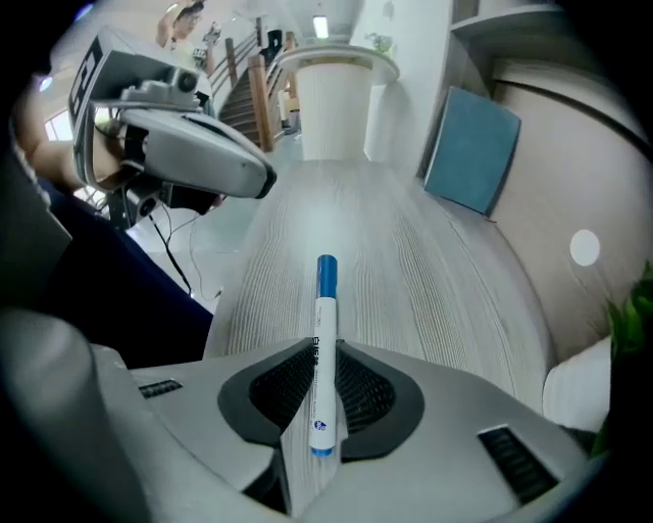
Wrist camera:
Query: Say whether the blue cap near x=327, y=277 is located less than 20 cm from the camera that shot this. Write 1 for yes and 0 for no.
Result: 1
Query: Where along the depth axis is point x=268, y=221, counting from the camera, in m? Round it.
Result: 0.22
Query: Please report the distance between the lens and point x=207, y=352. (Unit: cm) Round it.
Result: 11
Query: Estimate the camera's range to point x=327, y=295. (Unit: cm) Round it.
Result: 12
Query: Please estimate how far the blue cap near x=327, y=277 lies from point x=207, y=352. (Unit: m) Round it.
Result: 0.14
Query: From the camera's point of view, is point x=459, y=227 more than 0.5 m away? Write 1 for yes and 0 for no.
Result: 0
